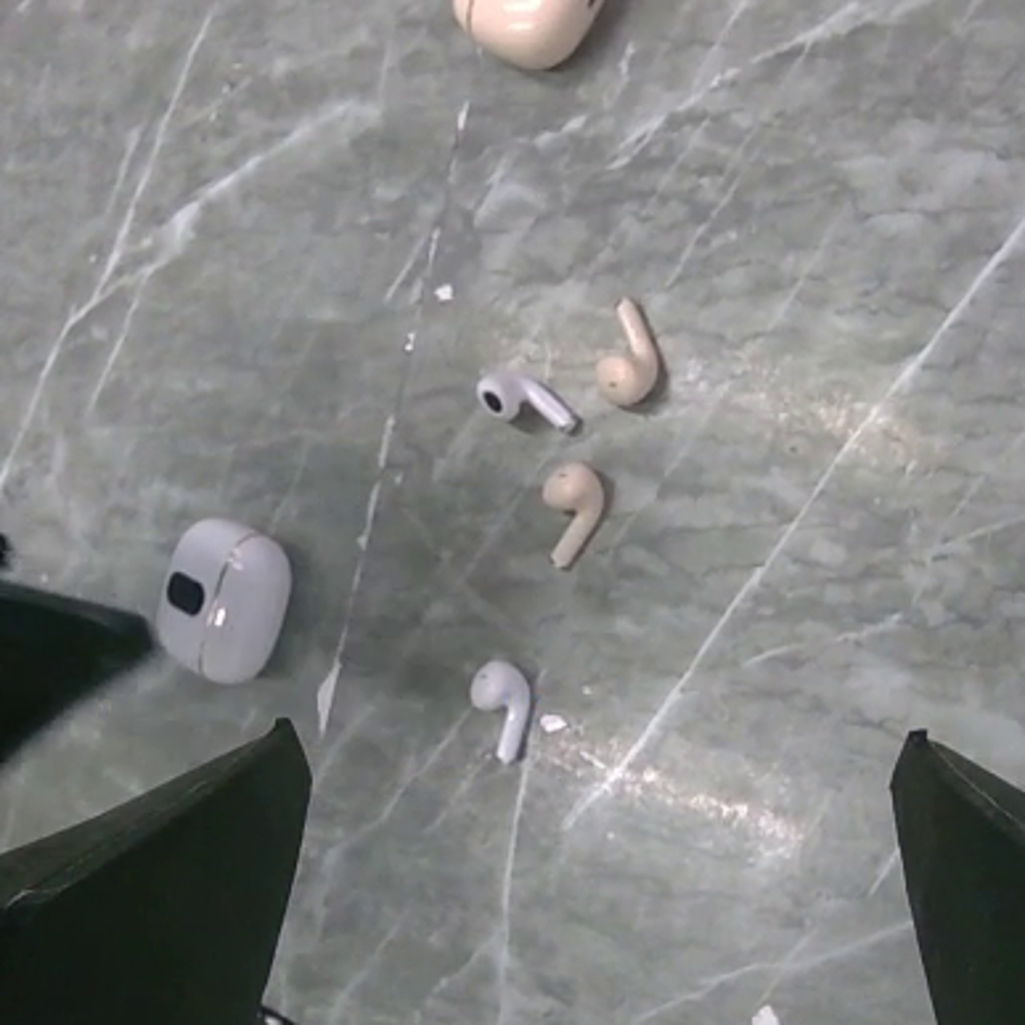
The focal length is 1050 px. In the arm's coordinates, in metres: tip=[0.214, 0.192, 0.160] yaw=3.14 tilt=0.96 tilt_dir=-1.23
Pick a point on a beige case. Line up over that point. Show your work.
Beige case: pixel (523, 46)
Going straight down, the gripper lands at: (854, 701)
Error right in the picture ≈ -0.092 m
Error up in the picture ≈ 0.191 m
Picture right, in the arm's axes = (cos(yaw), sin(yaw)) = (cos(3.14), sin(3.14)) = (-1.000, 0.002)
Picture up, in the arm's axes = (-sin(yaw), cos(yaw)) = (-0.002, -1.000)
Move = error right · picture right + error up · picture up = -0.092 · (-1.000, 0.002) + 0.191 · (-0.002, -1.000) = (0.092, -0.191) m
Target = tip + move = (0.214, 0.192) + (0.092, -0.191) = (0.306, 0.001) m
Distance to move = √(0.092² + (-0.191)²) = 0.212 m
Lined up before moving (within 0.02 m)? 0.212 ≥ 0.02, so no
